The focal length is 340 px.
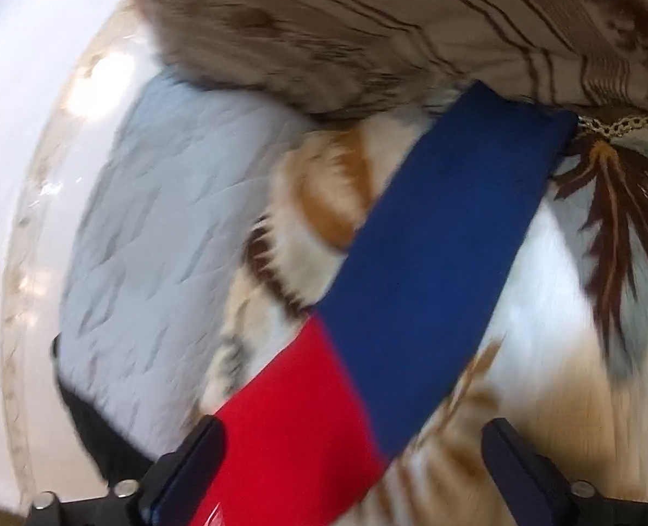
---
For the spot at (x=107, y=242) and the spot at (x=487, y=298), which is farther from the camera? The spot at (x=107, y=242)
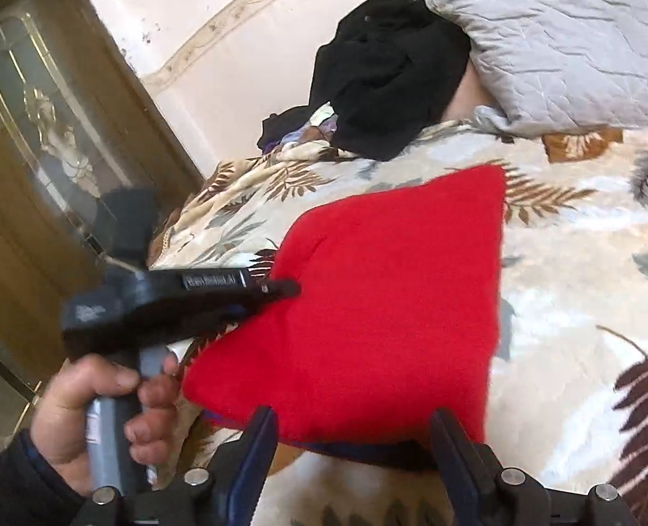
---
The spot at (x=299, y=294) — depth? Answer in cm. 25.0 cm
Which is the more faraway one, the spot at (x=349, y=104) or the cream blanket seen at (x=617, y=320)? The spot at (x=349, y=104)
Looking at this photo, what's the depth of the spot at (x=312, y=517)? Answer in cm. 14.6 cm
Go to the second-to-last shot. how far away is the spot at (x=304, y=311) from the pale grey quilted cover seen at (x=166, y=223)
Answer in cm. 25.0 cm
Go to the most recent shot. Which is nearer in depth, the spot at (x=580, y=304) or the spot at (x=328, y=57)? The spot at (x=580, y=304)
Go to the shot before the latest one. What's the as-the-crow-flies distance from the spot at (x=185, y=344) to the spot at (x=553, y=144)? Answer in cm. 41.3 cm
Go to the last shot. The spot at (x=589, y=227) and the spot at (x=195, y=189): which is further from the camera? The spot at (x=195, y=189)
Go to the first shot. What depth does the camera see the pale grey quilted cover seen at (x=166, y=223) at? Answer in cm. 39.6 cm
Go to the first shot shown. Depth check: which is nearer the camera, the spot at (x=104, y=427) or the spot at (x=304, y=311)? The spot at (x=304, y=311)
